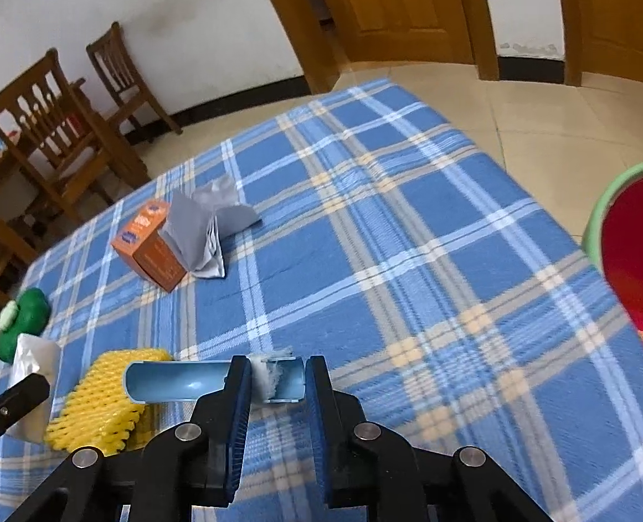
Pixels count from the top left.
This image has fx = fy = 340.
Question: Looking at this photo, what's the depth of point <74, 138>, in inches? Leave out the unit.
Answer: 42.5

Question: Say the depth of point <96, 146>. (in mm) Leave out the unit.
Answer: 1212

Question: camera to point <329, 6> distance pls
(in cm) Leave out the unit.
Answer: 158.3

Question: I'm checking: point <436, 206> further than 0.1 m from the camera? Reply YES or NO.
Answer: YES

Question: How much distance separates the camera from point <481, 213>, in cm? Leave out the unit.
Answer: 18.7

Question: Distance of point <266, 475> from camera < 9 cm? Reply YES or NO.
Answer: NO

